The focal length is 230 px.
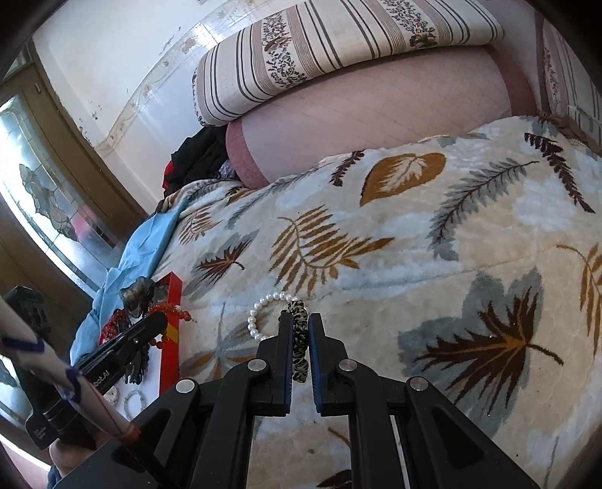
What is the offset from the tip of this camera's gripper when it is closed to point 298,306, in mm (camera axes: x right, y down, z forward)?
(0, -6, 21)

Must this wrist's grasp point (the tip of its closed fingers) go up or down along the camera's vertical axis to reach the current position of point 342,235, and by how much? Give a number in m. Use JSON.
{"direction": "up", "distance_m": 0.066}

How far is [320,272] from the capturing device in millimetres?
254

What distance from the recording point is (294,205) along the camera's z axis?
37.8cm

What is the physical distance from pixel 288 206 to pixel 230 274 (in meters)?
0.151

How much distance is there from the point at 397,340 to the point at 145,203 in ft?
4.614

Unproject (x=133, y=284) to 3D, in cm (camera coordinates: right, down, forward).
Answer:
(-28.5, 4.2, 32.9)

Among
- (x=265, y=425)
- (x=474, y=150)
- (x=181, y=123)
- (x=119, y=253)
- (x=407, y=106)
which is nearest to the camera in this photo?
(x=265, y=425)

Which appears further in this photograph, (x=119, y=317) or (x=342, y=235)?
(x=119, y=317)

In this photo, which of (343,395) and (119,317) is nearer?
(343,395)

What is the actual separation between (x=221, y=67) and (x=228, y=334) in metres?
0.576

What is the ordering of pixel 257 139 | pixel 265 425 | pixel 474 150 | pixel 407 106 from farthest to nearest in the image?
pixel 257 139 → pixel 407 106 → pixel 474 150 → pixel 265 425

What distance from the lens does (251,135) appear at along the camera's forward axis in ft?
1.601

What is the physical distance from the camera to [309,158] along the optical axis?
0.480 metres

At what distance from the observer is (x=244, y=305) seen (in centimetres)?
27.2

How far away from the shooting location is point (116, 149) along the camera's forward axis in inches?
35.02

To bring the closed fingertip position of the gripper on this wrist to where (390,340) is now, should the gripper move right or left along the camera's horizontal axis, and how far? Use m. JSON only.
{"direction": "right", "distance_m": 0.075}

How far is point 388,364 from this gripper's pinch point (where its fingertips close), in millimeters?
87

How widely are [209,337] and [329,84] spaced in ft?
1.615

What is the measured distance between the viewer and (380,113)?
36.6cm

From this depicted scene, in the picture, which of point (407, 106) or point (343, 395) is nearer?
point (343, 395)

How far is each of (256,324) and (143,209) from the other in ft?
4.123

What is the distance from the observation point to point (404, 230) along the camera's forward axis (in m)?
0.232

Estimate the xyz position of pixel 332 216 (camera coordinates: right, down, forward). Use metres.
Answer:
(0.048, -0.060, 0.308)

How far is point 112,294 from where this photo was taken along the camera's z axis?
489 mm

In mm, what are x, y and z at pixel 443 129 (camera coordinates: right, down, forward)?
(291, -259, 336)

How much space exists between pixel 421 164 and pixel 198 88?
0.544 metres
